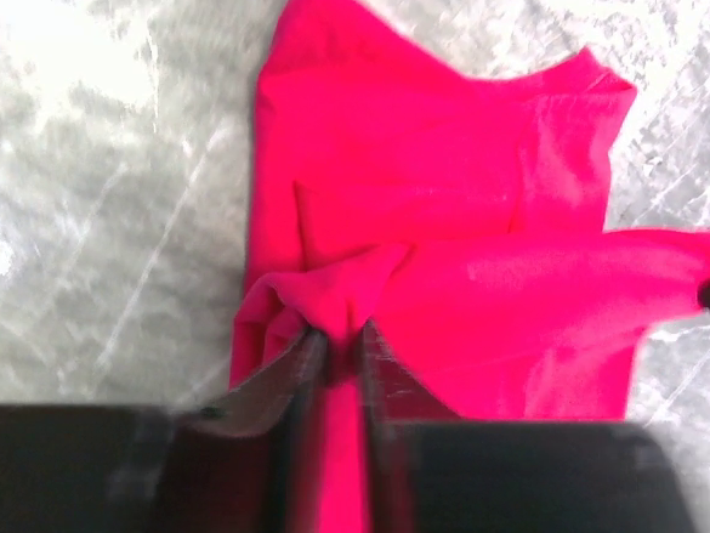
Query: Is it pixel x=121, y=236 or pixel x=526, y=112 that's farther from the camera?
Result: pixel x=526, y=112
Query: How long would a straight line from pixel x=121, y=236 to pixel x=448, y=291 be?
Result: 0.116 m
Query: Between pixel x=392, y=17 and pixel x=606, y=81, which is further from where the shot was taken?
Result: pixel x=606, y=81
Query: What is the distance between the camera and pixel x=398, y=248?
Result: 0.177 m
Query: How far back from the lens is pixel x=448, y=291?
Result: 0.174 m
